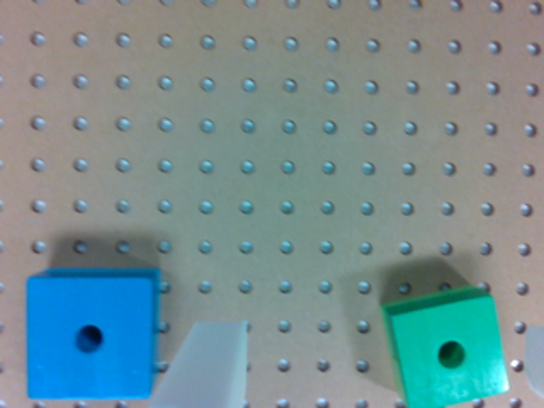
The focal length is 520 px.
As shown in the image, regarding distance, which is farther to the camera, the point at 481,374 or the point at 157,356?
the point at 157,356

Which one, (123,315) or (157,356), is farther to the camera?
(157,356)

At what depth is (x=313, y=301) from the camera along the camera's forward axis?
330 mm

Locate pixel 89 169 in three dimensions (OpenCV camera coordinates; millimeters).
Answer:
(-112, -21, 320)

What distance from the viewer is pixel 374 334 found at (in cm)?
33.3

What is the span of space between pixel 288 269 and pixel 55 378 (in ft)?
0.48

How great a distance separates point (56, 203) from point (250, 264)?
124 mm

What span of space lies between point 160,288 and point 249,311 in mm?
57

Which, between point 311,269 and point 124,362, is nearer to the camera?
point 124,362

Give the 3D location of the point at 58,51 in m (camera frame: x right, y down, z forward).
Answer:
(-0.129, -0.091, 0.316)

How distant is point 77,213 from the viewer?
0.32m

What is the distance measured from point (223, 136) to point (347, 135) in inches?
3.04

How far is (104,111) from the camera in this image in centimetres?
31.9

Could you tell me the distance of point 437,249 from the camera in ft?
1.09

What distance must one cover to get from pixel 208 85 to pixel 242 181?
0.203ft

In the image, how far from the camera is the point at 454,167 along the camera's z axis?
32.9 centimetres

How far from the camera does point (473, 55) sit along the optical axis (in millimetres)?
325

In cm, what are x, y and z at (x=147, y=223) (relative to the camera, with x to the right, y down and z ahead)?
(-7.8, 1.3, 32.3)

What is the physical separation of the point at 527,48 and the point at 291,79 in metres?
0.15

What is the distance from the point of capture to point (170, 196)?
32.3cm

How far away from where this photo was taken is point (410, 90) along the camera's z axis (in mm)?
325
